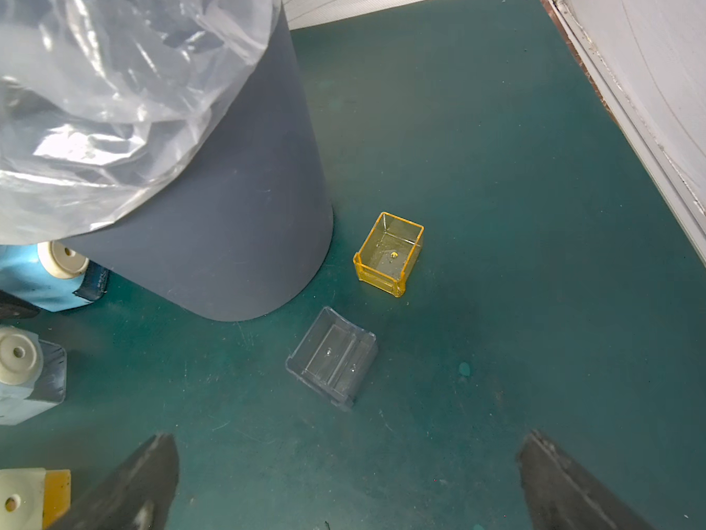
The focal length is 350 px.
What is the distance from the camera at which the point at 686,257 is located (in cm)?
31.2

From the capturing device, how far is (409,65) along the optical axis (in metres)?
0.459

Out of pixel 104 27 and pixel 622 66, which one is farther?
pixel 622 66

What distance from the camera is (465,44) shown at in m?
0.460

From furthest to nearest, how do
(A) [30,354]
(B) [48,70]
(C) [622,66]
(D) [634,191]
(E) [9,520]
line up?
(C) [622,66] > (D) [634,191] > (A) [30,354] > (E) [9,520] > (B) [48,70]

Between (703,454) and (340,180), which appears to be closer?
(703,454)

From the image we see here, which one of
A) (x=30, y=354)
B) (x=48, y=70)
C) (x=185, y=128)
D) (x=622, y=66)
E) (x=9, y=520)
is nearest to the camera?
(x=48, y=70)

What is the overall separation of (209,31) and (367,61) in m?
0.395

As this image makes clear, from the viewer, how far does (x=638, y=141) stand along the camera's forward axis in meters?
0.368

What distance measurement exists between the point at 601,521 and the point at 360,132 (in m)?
0.406

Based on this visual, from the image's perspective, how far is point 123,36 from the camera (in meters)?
0.113

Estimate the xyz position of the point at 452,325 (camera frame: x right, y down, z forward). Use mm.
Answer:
(87, 49, 314)

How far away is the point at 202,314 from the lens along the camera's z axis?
32.3cm

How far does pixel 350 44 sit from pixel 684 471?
0.541m

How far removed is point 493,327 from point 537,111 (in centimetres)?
24.8

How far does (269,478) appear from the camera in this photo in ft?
0.927

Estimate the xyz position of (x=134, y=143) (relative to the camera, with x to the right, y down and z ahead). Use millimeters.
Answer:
(-86, -45, 134)

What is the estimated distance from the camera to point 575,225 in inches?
13.28

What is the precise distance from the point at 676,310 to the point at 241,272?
1.149ft

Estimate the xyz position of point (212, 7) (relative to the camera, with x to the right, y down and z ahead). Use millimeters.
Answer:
(-54, -92, 129)

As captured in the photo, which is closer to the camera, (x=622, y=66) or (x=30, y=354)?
(x=30, y=354)

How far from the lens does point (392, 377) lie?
30.3 cm

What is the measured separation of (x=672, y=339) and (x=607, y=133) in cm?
20.5
